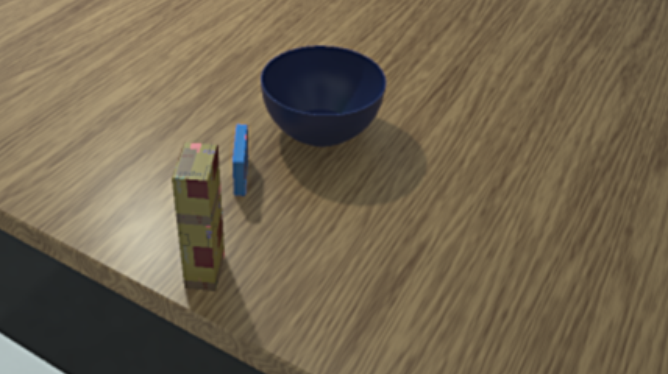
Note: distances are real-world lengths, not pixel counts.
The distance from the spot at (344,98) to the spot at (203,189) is 30.0 cm.
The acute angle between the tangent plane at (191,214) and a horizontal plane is 90°.
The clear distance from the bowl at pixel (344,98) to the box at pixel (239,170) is 2.7 cm.
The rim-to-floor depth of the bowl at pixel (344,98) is 6.2 cm.
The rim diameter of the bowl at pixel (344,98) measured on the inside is 12.2 cm.
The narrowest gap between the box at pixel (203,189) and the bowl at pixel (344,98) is 13.6 cm.
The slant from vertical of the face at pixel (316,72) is 22°.
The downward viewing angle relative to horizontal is 42°.
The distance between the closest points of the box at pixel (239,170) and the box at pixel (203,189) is 7.3 cm.
